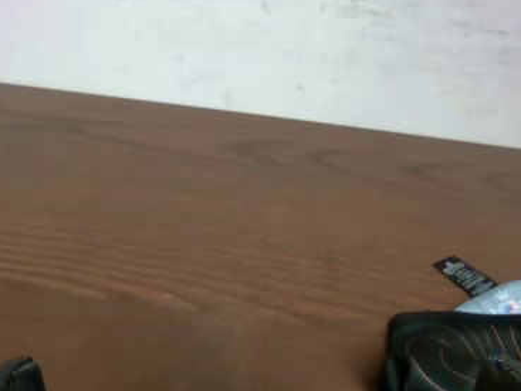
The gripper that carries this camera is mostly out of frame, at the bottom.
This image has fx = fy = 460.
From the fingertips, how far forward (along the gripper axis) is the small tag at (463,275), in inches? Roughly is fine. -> 10
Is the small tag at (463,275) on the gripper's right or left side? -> right
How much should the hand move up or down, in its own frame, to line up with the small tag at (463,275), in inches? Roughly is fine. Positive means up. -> -5
